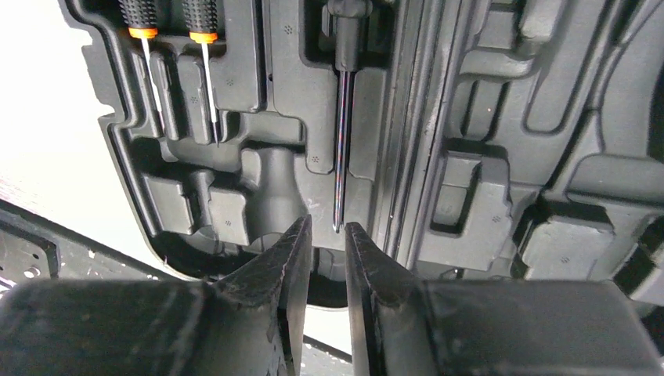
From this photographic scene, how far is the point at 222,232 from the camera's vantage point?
0.201 m

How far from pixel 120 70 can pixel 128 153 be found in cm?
4.7

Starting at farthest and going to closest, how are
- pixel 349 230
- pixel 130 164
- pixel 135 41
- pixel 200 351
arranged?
pixel 130 164, pixel 135 41, pixel 349 230, pixel 200 351

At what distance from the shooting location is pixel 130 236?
0.260m

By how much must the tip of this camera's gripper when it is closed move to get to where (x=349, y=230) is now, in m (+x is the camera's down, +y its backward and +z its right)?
(-0.001, 0.022, 0.009)

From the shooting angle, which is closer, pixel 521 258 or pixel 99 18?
pixel 99 18

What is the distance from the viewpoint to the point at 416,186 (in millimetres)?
155

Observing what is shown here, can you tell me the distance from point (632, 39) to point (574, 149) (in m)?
0.044

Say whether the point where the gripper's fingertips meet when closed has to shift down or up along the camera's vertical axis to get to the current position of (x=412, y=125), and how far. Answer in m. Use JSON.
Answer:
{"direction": "up", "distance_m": 0.043}

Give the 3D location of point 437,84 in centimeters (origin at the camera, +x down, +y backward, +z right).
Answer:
(-4.0, -12.8, 3.9)

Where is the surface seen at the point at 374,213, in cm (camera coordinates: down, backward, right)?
(1.2, -16.7, 2.0)

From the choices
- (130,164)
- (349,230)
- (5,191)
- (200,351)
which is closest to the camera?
(200,351)

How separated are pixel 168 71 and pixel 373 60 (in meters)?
0.096

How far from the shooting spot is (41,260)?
0.936ft

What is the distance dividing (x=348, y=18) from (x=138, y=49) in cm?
10.1

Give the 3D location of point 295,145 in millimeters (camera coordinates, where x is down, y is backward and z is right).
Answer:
(-23, -180, -20)

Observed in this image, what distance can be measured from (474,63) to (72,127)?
242mm

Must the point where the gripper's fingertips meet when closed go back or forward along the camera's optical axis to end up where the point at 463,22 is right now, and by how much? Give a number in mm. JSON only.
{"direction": "back", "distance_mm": 32}

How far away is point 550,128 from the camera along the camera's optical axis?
14.9 centimetres

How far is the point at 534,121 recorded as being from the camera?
15.0 cm

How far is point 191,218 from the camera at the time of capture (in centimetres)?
20.3

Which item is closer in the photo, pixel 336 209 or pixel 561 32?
pixel 561 32

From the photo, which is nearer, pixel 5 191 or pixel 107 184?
pixel 107 184

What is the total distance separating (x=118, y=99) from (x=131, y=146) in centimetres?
3.0

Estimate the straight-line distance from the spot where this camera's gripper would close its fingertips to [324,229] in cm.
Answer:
4.4

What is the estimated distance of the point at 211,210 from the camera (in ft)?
0.636

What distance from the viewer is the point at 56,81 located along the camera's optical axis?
0.203m
